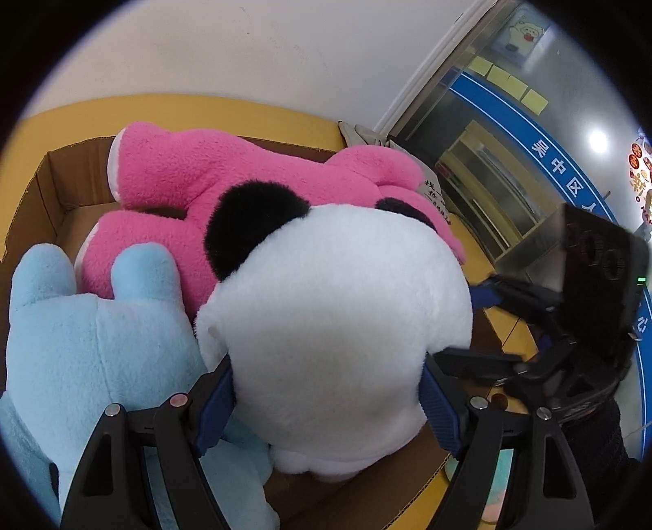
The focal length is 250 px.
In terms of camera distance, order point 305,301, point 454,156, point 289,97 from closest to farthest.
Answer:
1. point 305,301
2. point 289,97
3. point 454,156

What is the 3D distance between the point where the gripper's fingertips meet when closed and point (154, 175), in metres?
0.17

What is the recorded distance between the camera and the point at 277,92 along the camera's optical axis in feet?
1.77

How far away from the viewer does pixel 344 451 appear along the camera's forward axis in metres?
0.10

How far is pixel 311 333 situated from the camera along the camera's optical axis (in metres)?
0.09

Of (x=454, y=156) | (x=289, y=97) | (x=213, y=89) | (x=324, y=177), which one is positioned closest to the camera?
(x=324, y=177)

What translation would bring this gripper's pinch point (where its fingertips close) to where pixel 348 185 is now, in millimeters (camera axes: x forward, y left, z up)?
(73, -21, 118)

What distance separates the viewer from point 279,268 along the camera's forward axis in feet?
0.31

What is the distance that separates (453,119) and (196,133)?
887mm

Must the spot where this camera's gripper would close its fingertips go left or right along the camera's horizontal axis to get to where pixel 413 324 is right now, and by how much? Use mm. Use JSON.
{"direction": "right", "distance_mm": 36}

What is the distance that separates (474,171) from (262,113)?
2.224ft

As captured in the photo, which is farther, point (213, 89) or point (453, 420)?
point (213, 89)

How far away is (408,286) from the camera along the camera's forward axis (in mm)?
96

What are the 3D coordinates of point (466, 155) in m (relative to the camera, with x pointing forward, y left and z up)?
(0.671, -0.484, 0.431)

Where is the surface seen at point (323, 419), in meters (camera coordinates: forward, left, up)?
(0.100, 0.001, -0.061)

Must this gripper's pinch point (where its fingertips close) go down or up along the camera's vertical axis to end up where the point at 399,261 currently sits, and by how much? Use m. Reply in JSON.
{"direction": "up", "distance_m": 0.043}

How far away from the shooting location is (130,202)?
13.9cm

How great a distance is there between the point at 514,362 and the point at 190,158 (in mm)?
237

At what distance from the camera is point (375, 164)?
0.777ft

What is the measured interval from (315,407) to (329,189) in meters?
0.16

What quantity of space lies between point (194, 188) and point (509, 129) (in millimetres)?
868

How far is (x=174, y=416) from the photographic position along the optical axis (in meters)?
0.07

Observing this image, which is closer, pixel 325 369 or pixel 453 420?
pixel 453 420

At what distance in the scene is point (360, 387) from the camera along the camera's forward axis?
96mm

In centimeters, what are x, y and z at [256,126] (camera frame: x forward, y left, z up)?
(46.1, 15.0, 34.4)

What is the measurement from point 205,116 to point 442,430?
60.7 centimetres

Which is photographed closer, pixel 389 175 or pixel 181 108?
pixel 389 175
